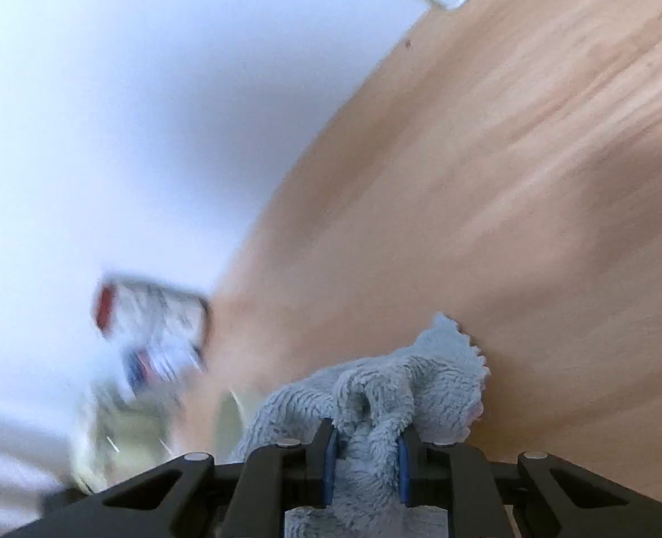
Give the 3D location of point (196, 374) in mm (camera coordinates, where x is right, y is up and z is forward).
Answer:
(-237, -177, 694)

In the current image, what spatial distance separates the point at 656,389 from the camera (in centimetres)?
12.5

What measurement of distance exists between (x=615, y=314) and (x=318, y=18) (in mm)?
354

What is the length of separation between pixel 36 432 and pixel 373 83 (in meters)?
1.498

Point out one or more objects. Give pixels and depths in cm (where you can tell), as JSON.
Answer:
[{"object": "grey fluffy cloth", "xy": [418, 385]}, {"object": "wooden table", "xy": [599, 222], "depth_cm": 16.7}, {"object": "blurred printed container", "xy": [152, 329], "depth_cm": 61.6}]

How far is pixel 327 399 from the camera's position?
5.12 inches

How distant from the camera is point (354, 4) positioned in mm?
342

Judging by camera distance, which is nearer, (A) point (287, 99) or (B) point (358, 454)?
(B) point (358, 454)

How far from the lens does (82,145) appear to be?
42.0 cm

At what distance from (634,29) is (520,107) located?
0.090 metres

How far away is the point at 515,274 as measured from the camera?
20.4cm

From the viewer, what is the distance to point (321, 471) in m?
0.090

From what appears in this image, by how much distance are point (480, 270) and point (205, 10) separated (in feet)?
1.096

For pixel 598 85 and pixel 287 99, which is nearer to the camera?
pixel 598 85

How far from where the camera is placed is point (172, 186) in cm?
49.8

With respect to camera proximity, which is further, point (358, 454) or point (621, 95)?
point (621, 95)

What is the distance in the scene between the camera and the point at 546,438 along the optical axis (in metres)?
0.163

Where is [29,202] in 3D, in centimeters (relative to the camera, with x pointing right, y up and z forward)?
(-40.9, 10.6, 46.2)
